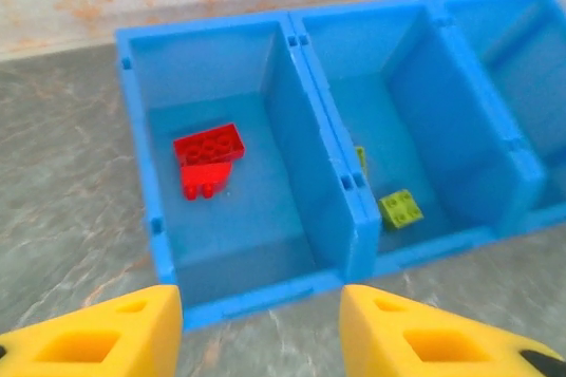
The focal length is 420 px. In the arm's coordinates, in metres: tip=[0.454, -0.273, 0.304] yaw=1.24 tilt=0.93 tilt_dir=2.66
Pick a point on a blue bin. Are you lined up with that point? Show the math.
Blue bin: pixel (288, 233)
Spot straight below the gripper: (200, 346)
Offset right in the image ~ 0.079 m
Offset up in the image ~ 0.098 m
Image right, in the arm's axes = (cos(yaw), sin(yaw)) = (cos(1.24), sin(1.24)) = (0.325, 0.946)
Image up, in the arm's axes = (-sin(yaw), cos(yaw)) = (-0.946, 0.325)
Move = offset right * image right + offset up * image up = 0.079 * (0.325, 0.946) + 0.098 * (-0.946, 0.325) = (-0.067, 0.107) m
New position = tip + move = (0.454, -0.273) + (-0.067, 0.107) = (0.387, -0.166) m
Distance to move = sqrt((-0.067)**2 + 0.107**2) = 0.126 m
Lined up (within 0.02 m)? 0.126 >= 0.02, so no
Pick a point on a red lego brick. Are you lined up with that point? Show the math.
Red lego brick: pixel (215, 145)
Spot straight below the gripper: (200, 346)
Offset right in the image ~ 0.005 m
Offset up in the image ~ 0.180 m
Image right, in the arm's axes = (cos(yaw), sin(yaw)) = (cos(1.24), sin(1.24)) = (0.325, 0.946)
Image up, in the arm's axes = (-sin(yaw), cos(yaw)) = (-0.946, 0.325)
Move = offset right * image right + offset up * image up = 0.005 * (0.325, 0.946) + 0.180 * (-0.946, 0.325) = (-0.169, 0.063) m
New position = tip + move = (0.454, -0.273) + (-0.169, 0.063) = (0.285, -0.210) m
Distance to move = sqrt((-0.169)**2 + 0.063**2) = 0.180 m
Lined up (within 0.02 m)? 0.180 >= 0.02, so no
